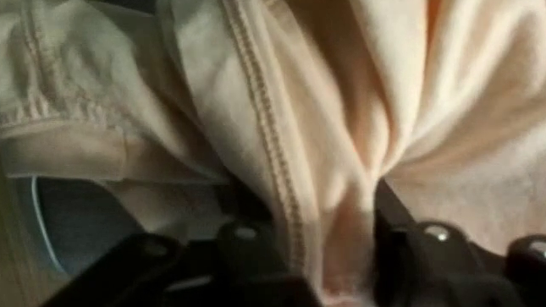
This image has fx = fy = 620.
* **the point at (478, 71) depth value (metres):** 0.148
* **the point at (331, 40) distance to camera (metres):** 0.145
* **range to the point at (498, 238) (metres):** 0.160
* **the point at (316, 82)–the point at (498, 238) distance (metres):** 0.061
